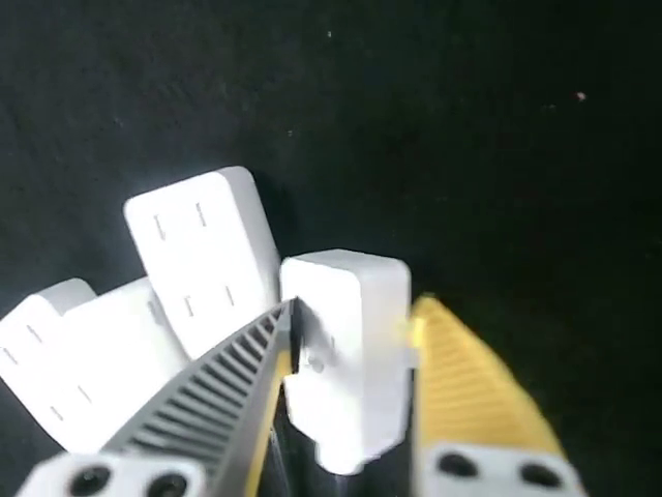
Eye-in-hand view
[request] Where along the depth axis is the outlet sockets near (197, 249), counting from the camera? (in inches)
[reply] ~4.8 inches.
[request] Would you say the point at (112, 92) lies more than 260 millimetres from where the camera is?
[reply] No.
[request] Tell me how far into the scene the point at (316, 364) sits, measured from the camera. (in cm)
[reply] ~11.9 centimetres.
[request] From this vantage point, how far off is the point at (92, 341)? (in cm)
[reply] ~12.7 centimetres.
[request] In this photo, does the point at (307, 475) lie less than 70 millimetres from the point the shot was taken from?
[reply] No.
